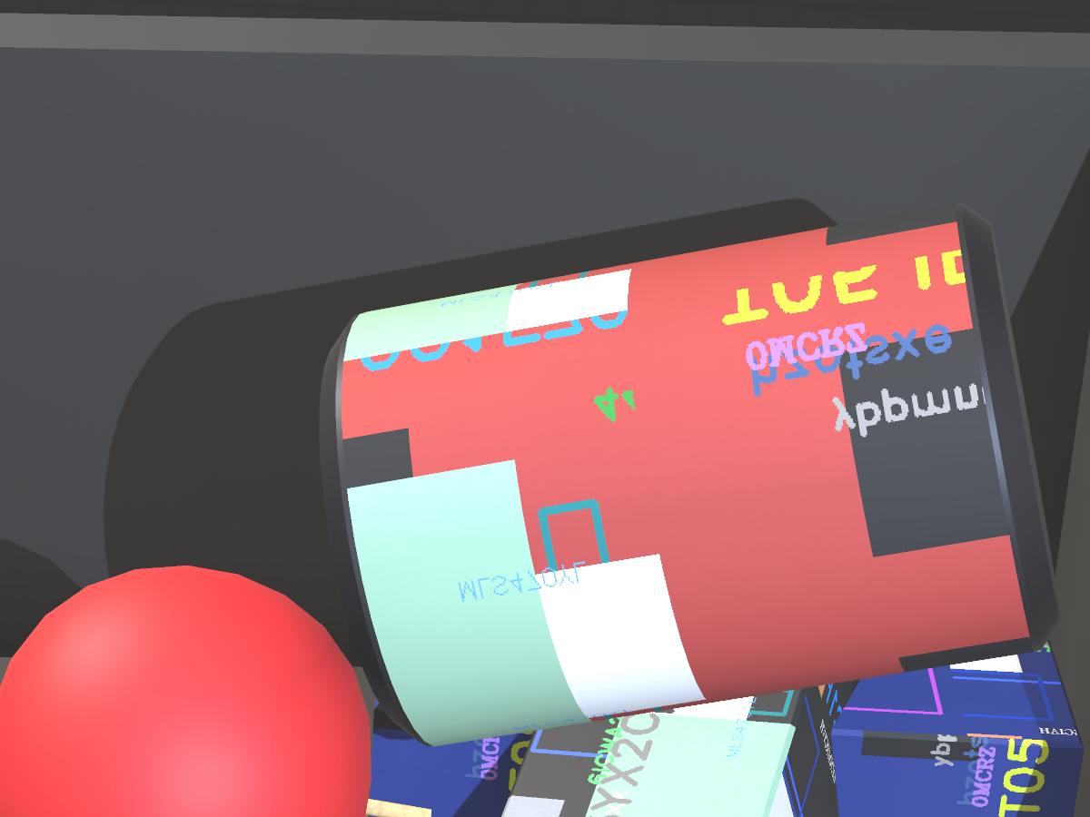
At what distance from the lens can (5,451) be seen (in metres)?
0.647

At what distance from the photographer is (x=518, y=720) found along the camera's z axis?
0.492 metres

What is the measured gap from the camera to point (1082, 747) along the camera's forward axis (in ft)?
1.740

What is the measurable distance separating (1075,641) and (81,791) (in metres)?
0.254

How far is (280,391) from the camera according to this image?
0.632 metres

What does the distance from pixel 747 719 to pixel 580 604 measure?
2.09 inches

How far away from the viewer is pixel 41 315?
621mm

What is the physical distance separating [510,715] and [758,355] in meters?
0.073

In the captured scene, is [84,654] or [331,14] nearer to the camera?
[84,654]

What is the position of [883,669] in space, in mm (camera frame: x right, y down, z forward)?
(54, 42, 486)

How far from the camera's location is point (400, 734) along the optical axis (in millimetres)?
529

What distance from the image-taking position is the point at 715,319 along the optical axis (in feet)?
1.553

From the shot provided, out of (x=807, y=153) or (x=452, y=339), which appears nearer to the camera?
(x=452, y=339)

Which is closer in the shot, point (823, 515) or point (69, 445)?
point (823, 515)

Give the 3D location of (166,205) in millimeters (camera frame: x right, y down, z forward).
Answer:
(-75, -40, 601)

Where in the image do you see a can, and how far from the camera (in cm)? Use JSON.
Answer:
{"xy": [687, 480], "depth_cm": 46.5}

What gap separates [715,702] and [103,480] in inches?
7.84

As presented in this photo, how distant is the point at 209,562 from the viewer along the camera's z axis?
665 mm
